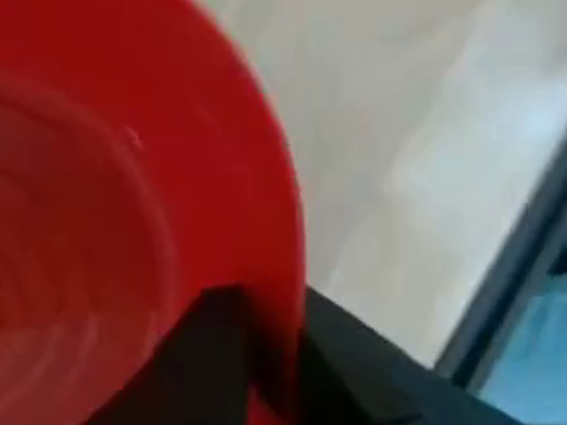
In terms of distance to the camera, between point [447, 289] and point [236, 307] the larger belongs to point [447, 289].
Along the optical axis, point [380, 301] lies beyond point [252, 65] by 29 mm.
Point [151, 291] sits 123 mm from the camera.
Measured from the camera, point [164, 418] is 60 mm away.
